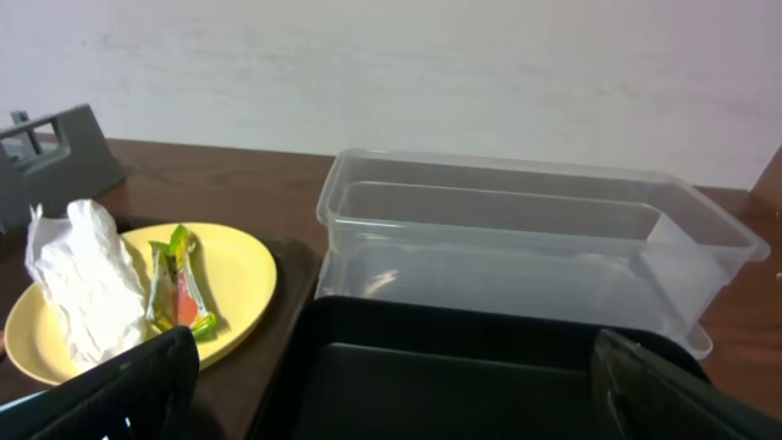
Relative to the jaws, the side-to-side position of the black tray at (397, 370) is 0.7 cm to the right.
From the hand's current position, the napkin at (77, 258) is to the left.
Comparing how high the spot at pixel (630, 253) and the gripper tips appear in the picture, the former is higher.
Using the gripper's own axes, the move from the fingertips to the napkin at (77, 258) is 25.9 cm to the left, 9.5 cm down and 20.9 cm forward.
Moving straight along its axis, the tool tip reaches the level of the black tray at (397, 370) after 14.5 cm.
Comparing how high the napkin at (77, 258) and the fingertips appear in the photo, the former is higher.
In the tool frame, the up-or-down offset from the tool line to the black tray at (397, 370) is 15.0 cm down.
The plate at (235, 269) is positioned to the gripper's left.
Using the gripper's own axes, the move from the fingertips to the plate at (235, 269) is 14.1 cm to the left, 12.2 cm down and 23.7 cm forward.
